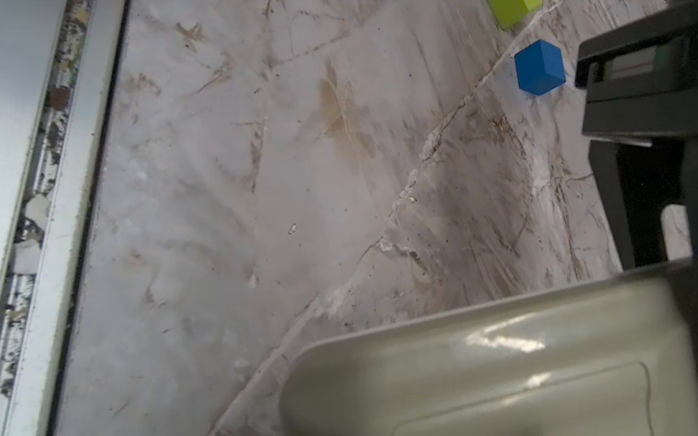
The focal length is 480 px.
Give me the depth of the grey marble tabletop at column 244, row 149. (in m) 0.253 metres
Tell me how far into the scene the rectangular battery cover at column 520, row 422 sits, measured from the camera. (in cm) 9.4 centimetres
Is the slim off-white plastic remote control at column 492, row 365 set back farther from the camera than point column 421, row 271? no
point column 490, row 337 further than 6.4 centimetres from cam yes
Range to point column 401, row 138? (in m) 0.307 metres
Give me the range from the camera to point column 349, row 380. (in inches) 3.9 inches
